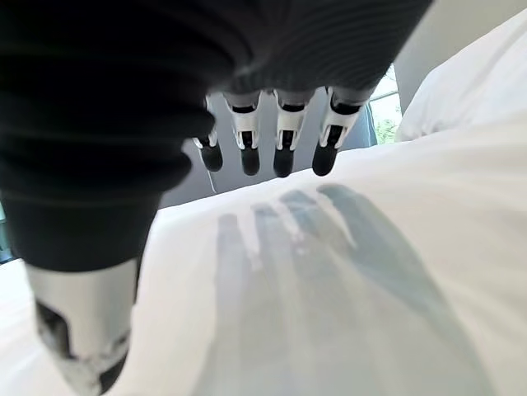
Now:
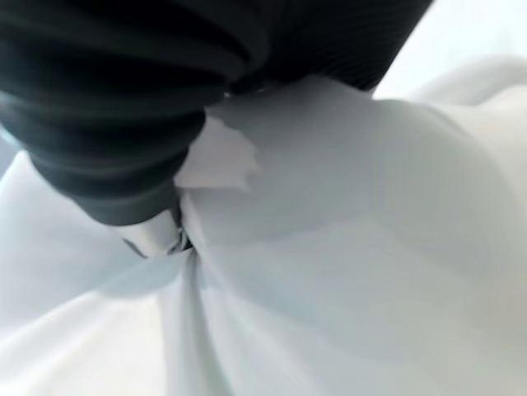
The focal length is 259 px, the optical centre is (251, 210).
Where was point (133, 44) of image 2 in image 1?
on the gripper
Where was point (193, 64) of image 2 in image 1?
on the gripper
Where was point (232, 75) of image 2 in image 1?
on the gripper
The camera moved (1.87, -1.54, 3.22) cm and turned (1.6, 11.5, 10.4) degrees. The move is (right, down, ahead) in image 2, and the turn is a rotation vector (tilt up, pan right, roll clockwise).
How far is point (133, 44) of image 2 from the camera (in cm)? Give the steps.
Match in image 1: it moves with the camera, so can't triangulate
Estimated depth ≈ 4.2 cm
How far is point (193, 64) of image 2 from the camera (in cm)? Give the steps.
Match in image 1: it moves with the camera, so can't triangulate
Estimated depth ≈ 5.2 cm
